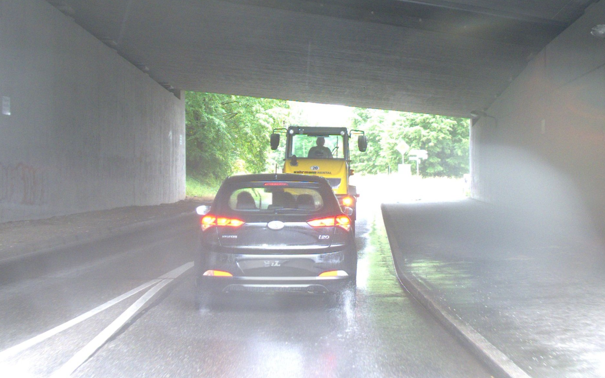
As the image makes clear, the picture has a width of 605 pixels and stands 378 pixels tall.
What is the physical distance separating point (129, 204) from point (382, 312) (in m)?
28.0

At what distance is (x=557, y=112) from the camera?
33.9 metres

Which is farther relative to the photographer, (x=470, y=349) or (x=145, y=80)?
(x=145, y=80)

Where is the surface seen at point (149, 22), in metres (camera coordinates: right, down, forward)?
(-4.77, -5.16, 34.60)

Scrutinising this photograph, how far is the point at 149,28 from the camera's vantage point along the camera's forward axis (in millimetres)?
35700

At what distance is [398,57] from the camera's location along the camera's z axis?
40.2 m

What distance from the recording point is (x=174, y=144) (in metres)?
46.7

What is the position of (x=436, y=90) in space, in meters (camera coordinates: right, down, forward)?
(5.92, -4.30, 48.97)

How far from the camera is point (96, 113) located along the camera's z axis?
111ft

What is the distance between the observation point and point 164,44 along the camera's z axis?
127 ft

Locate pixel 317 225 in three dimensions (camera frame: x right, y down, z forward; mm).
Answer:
(153, 356, 11028)

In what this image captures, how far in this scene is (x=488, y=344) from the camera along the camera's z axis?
30.2 feet

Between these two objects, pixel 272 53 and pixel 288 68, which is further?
pixel 288 68

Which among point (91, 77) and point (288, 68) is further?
point (288, 68)

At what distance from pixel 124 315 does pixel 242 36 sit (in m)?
26.1

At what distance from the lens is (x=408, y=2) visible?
32.6m

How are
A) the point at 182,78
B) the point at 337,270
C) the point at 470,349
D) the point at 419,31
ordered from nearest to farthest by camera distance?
the point at 470,349
the point at 337,270
the point at 419,31
the point at 182,78

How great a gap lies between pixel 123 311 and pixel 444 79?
3484 cm

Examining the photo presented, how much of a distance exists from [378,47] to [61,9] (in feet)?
40.2

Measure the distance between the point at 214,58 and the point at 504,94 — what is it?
14.5 m

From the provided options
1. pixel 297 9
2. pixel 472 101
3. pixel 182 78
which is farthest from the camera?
pixel 472 101

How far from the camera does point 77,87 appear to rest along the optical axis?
31.5 m

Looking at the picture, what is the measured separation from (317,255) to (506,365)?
11.0ft
